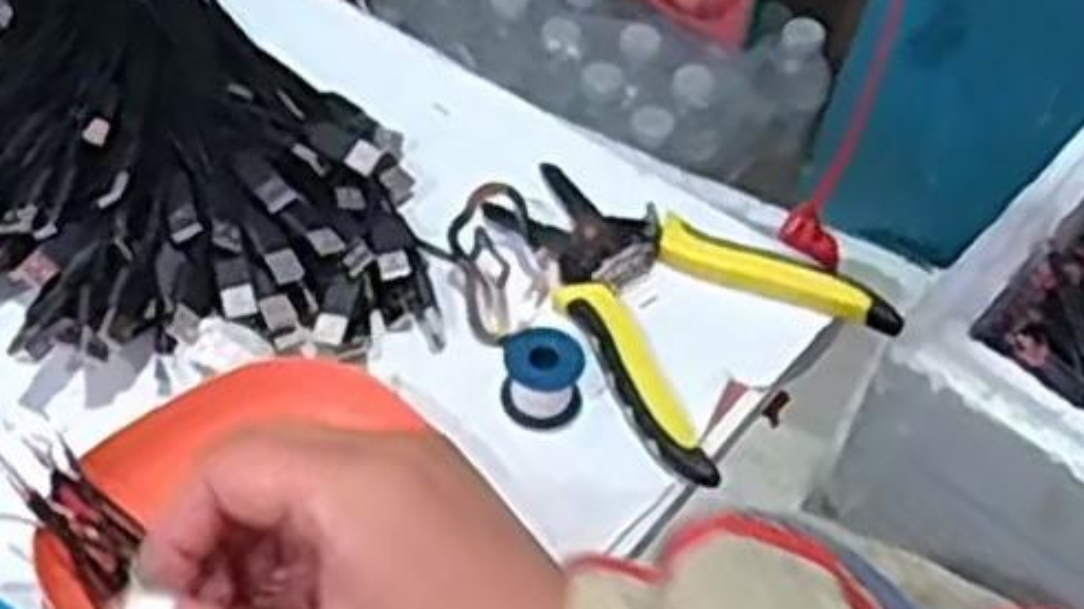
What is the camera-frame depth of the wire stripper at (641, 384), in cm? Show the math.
Opposite edges: (467, 213), (719, 486)
True size across the view ≈ 15.0 cm
Apparent size = sqrt((719 - 467)^2 + (486 - 213)^2) = 372 px
Focal length ≈ 1480 px
Depth = focal length * true size / apparent size = 1480 * 15.0 / 372 = 59.7 cm
